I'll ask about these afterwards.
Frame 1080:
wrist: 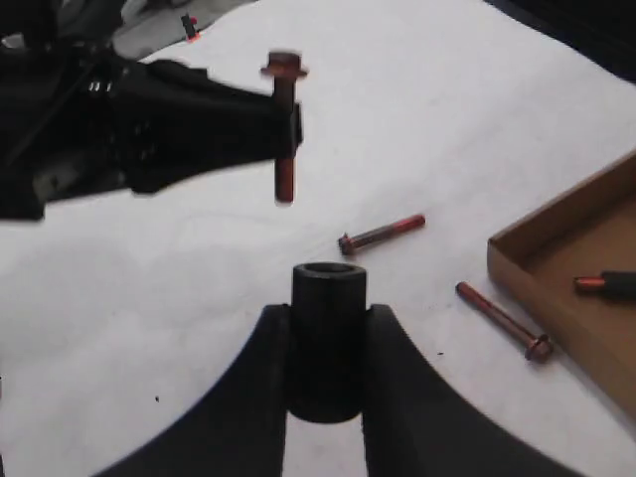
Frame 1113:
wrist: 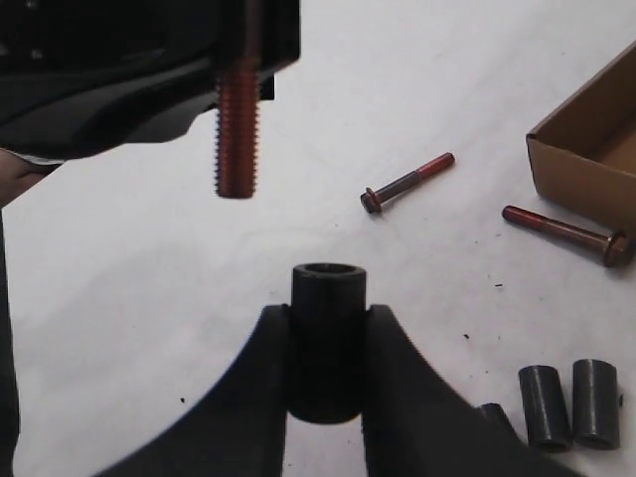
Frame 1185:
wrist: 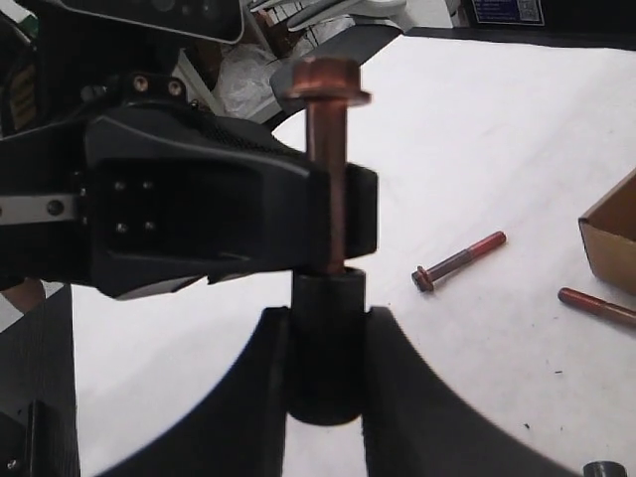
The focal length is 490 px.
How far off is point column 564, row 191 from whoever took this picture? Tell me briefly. Estimated at 37.4 cm.
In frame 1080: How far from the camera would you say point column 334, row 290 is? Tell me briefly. 10.8 cm from the camera.
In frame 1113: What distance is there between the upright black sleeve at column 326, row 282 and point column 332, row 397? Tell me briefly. Estimated: 2.4 cm.
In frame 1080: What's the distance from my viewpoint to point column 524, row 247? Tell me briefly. Depth: 34.4 cm.
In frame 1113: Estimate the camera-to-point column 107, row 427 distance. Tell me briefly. 31.6 cm from the camera.
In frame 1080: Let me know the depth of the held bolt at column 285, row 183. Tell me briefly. That's 19.8 cm.
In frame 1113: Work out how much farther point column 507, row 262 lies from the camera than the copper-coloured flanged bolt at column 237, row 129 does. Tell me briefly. My estimate is 17.8 cm.
